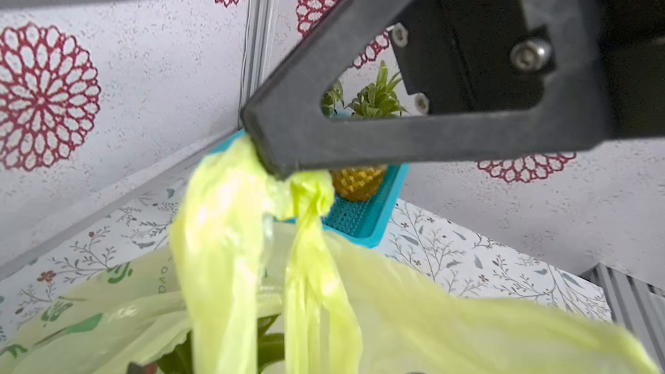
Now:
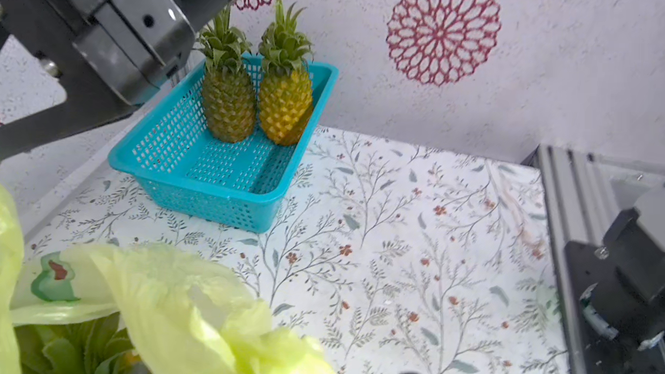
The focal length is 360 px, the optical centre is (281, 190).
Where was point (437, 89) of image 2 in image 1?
[505, 185]
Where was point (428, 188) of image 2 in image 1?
[494, 277]
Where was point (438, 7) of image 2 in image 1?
hidden
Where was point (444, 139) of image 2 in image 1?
[500, 235]
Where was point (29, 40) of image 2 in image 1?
moved
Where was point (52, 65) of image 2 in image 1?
moved
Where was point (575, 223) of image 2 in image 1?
[648, 352]
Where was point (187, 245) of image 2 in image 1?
hidden
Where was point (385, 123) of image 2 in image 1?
[443, 205]
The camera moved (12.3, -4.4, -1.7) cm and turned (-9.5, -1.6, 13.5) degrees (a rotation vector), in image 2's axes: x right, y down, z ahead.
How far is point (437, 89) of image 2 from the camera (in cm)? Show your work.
Match in image 1: (505, 185)
Lens distortion: small
Corrected for the turn = (505, 185) rotated by (9.5, 1.6, -13.5) degrees = (511, 68)
Shift in x = 511 - 437 = 74 px
Pixels from centre = 511 - 281 = 230 px
Depth = (focal length * move right - pixels from centre * move ahead) / shift = (360 * 12.3 - 230 * (-1.7)) / 74 = (4428 - (-391)) / 74 = 4819 / 74 = 65.1 cm
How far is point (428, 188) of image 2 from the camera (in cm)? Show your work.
Match in image 1: (494, 277)
Lens distortion: small
Corrected for the turn = (494, 277) rotated by (9.5, 1.6, -13.5) degrees = (512, 164)
Shift in x = 512 - 428 = 84 px
Pixels from centre = 512 - 281 = 231 px
Depth = (focal length * move right - pixels from centre * move ahead) / shift = (360 * 12.3 - 231 * (-1.7)) / 84 = (4428 - (-392.7)) / 84 = 4820.7 / 84 = 57.4 cm
